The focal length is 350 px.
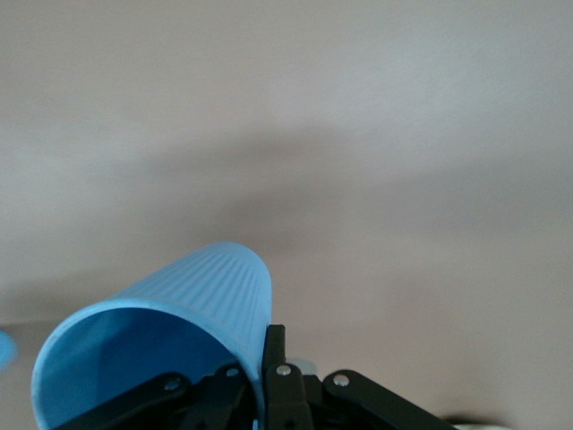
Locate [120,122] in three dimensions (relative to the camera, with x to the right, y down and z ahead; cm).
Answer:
(-18.7, -10.5, 38.3)

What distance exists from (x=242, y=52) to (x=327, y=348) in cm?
35.0

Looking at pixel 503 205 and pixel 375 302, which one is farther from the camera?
pixel 375 302

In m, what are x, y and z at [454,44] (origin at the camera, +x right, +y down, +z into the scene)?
(0.157, -0.163, 0.326)

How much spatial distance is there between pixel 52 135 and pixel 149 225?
0.495 feet

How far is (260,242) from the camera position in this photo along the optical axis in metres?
0.401

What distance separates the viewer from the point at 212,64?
13.98 inches

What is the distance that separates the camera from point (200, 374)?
0.190m

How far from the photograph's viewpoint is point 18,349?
48.6 centimetres

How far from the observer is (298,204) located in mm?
384

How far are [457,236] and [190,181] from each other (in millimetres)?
301

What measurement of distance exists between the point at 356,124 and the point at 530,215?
0.205 metres

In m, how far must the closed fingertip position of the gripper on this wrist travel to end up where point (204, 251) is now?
0.059

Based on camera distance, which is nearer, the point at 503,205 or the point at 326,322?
the point at 503,205

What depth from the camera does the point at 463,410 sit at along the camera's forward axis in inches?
16.76

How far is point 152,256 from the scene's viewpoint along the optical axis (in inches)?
16.60

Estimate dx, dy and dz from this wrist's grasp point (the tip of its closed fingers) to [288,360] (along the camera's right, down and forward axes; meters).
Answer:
(0.011, 0.121, 0.269)

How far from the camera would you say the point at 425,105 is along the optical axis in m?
0.343

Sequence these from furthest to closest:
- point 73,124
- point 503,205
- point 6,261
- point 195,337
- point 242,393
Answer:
point 6,261, point 73,124, point 503,205, point 195,337, point 242,393

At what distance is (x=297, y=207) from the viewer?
385mm

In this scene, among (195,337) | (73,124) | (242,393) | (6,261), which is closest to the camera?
(242,393)

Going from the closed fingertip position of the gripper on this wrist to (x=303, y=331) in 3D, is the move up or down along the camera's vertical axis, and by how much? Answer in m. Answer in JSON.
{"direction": "down", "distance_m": 0.081}

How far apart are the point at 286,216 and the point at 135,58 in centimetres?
23.2

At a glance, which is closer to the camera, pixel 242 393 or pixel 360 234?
pixel 242 393

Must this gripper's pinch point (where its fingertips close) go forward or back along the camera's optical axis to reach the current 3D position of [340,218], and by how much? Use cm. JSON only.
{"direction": "forward", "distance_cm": 21.9}

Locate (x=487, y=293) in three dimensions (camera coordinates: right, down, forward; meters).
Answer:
(0.222, 0.086, 0.384)

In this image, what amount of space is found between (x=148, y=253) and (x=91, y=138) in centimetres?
14.7
